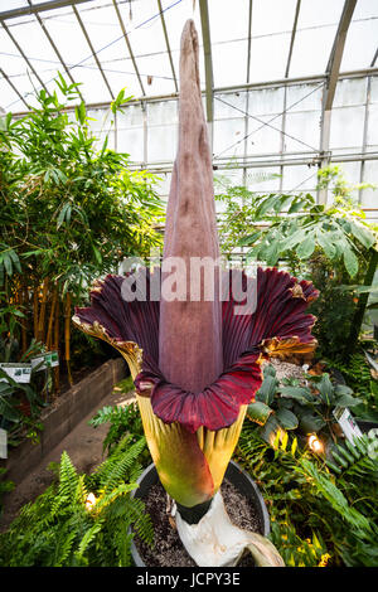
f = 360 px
Depth to the large flower pot near x=229, y=475, please. [inches] Leave out the unit.

66.6

i need the depth for the corpse flower near x=198, y=345
[inches] Leave out the unit.

44.3

Does the camera see point x=137, y=324 from a shorter distance than point x=198, y=302?

no

checking depth order, point x=192, y=420 or point x=192, y=374 nearer the camera?

point x=192, y=420

